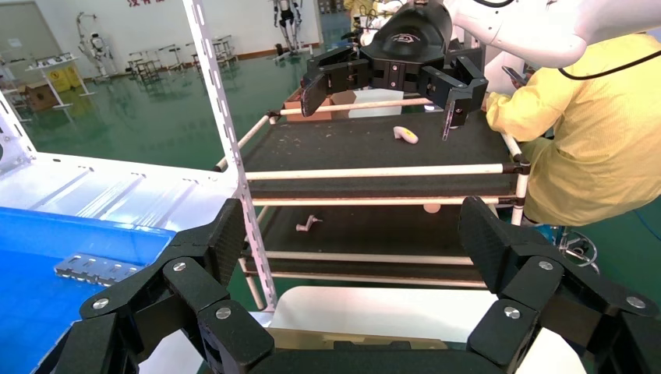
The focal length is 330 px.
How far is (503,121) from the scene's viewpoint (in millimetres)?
1127

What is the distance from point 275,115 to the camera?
1.52m

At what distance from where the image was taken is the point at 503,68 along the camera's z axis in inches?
111.37

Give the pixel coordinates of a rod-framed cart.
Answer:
(375,171)
